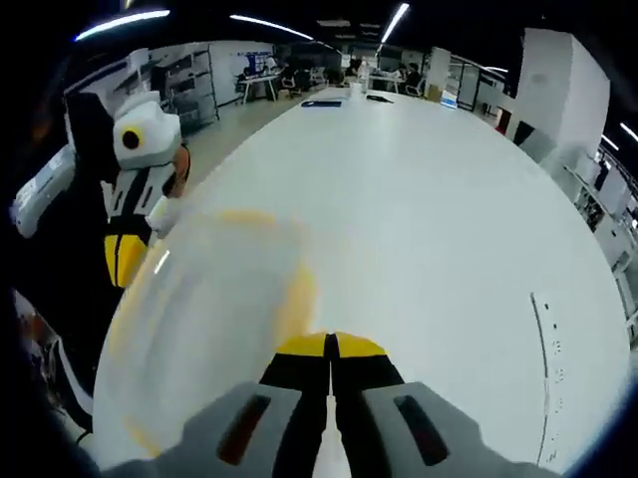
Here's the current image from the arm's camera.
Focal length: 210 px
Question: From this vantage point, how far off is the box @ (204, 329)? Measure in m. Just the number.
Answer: 0.175

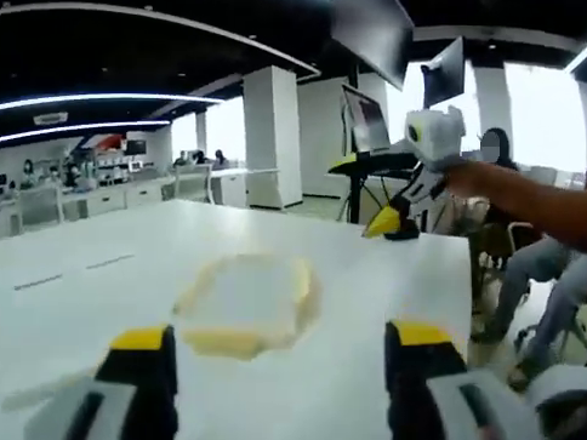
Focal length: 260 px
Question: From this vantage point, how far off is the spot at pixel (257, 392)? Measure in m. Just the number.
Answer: 0.173

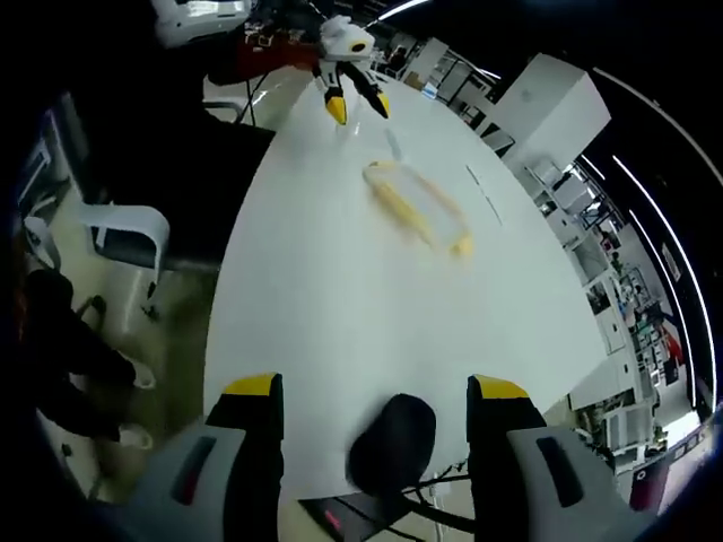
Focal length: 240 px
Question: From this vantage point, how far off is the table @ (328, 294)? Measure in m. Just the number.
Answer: 0.237

